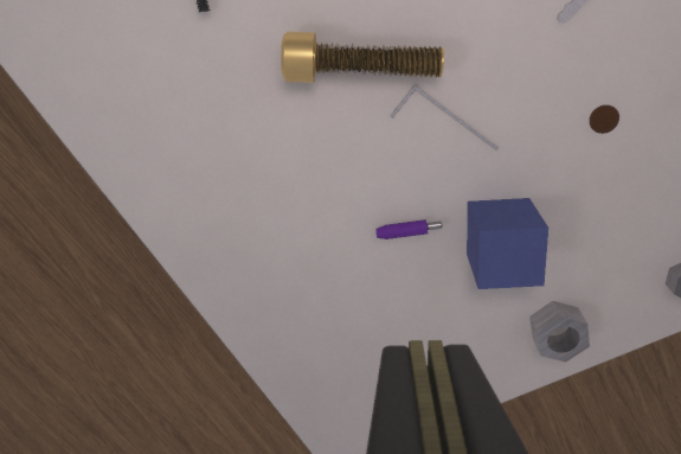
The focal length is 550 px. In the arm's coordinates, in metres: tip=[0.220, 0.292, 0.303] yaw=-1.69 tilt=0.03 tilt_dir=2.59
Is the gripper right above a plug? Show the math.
Plug: pixel (406, 229)
Where the gripper would land: (379, 54)
Offset right in the image ≈ 0.020 m
Offset up in the image ≈ -0.127 m
Image right, in the arm's axes = (cos(yaw), sin(yaw)) = (cos(-1.69), sin(-1.69)) = (-0.119, -0.993)
Image up, in the arm's axes = (-sin(yaw), cos(yaw)) = (0.993, -0.119)
Move = offset right * image right + offset up * image up = 0.020 * (-0.119, -0.993) + (-0.127) * (0.993, -0.119) = (-0.128, -0.005) m
Target = tip + move = (0.220, 0.292) + (-0.128, -0.005) = (0.092, 0.287) m
Distance to move = sqrt((-0.128)^2 + (-0.005)^2) = 0.128 m
Lined up (within 0.02 m)? 0.128 >= 0.02, so no
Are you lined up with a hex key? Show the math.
Hex key: pixel (444, 109)
Where the gripper would land: (379, 54)
Offset right in the image ≈ 0.044 m
Offset up in the image ≈ -0.040 m
Image right, in the arm's axes = (cos(yaw), sin(yaw)) = (cos(-1.69), sin(-1.69)) = (-0.119, -0.993)
Image up, in the arm's axes = (-sin(yaw), cos(yaw)) = (0.993, -0.119)
Move = offset right * image right + offset up * image up = 0.044 * (-0.119, -0.993) + (-0.040) * (0.993, -0.119) = (-0.045, -0.039) m
Target = tip + move = (0.220, 0.292) + (-0.045, -0.039) = (0.175, 0.253) m
Distance to move = sqrt((-0.045)^2 + (-0.039)^2) = 0.060 m
Lined up (within 0.02 m)? 0.060 >= 0.02, so no
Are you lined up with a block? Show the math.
Block: pixel (506, 243)
Where the gripper would land: (379, 54)
Offset right in the image ≈ 0.083 m
Offset up in the image ≈ -0.120 m
Image right, in the arm's axes = (cos(yaw), sin(yaw)) = (cos(-1.69), sin(-1.69)) = (-0.119, -0.993)
Image up, in the arm's axes = (-sin(yaw), cos(yaw)) = (0.993, -0.119)
Move = offset right * image right + offset up * image up = 0.083 * (-0.119, -0.993) + (-0.120) * (0.993, -0.119) = (-0.129, -0.068) m
Target = tip + move = (0.220, 0.292) + (-0.129, -0.068) = (0.091, 0.224) m
Distance to move = sqrt((-0.129)^2 + (-0.068)^2) = 0.146 m
Lined up (within 0.02 m)? 0.146 >= 0.02, so no
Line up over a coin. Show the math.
Coin: pixel (604, 119)
Where the gripper would land: (379, 54)
Offset right in the image ≈ 0.154 m
Offset up in the image ≈ -0.049 m
Image right, in the arm's axes = (cos(yaw), sin(yaw)) = (cos(-1.69), sin(-1.69)) = (-0.119, -0.993)
Image up, in the arm's axes = (-sin(yaw), cos(yaw)) = (0.993, -0.119)
Move = offset right * image right + offset up * image up = 0.154 * (-0.119, -0.993) + (-0.049) * (0.993, -0.119) = (-0.067, -0.147) m
Target = tip + move = (0.220, 0.292) + (-0.067, -0.147) = (0.153, 0.145) m
Distance to move = sqrt((-0.067)^2 + (-0.147)^2) = 0.162 m
Lined up before moving (within 0.02 m)? 0.162 >= 0.02, so no
